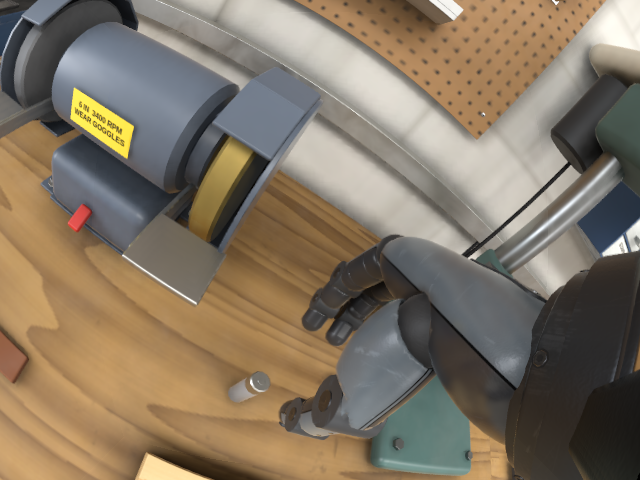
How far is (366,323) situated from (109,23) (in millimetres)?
323

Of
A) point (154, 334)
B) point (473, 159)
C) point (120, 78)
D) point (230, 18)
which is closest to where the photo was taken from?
point (120, 78)

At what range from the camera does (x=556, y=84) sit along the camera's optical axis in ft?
1.13

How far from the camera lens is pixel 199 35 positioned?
384mm

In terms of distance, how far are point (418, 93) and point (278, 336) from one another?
0.43 metres

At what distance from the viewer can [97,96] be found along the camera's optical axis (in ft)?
0.54

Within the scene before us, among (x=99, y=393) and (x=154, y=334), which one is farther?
(x=154, y=334)

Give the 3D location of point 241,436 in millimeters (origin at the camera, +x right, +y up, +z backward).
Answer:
(-75, -187, -225)

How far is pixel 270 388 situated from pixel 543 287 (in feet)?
2.30

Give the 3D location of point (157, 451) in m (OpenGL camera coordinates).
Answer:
(-0.138, -0.180, -0.173)

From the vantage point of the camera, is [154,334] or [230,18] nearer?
[154,334]

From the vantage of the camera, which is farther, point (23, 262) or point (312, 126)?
point (312, 126)

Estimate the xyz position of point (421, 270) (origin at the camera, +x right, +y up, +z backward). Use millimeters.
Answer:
(34, -10, -93)

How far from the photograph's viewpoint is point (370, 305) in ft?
0.61

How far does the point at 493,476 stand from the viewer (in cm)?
34.1

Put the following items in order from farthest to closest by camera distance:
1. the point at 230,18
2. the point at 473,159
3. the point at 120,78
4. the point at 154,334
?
the point at 473,159, the point at 230,18, the point at 154,334, the point at 120,78

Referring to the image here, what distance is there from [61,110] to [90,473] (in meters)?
0.32

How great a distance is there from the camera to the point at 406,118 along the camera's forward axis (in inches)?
18.12

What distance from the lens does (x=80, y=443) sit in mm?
136

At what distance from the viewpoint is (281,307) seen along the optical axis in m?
0.35

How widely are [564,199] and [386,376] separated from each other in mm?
402

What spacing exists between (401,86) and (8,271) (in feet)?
1.94

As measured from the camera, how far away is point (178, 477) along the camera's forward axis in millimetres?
145
